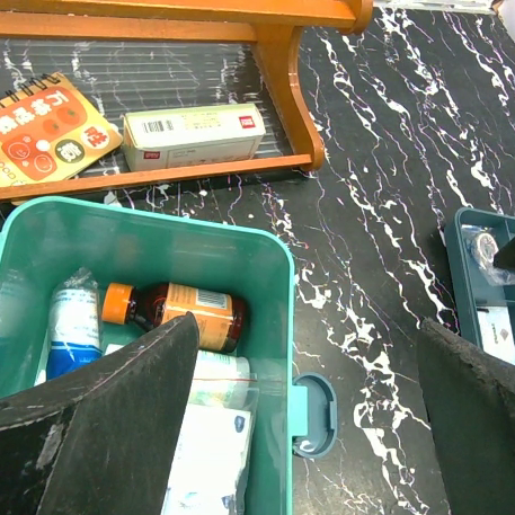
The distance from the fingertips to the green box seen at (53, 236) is 19.2 centimetres.
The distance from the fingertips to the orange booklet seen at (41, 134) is 32.9 centimetres.
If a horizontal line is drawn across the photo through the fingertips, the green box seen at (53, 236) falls above it.
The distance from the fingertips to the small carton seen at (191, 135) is 26.7 centimetres.
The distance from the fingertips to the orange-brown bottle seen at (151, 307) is 19.6 centimetres.
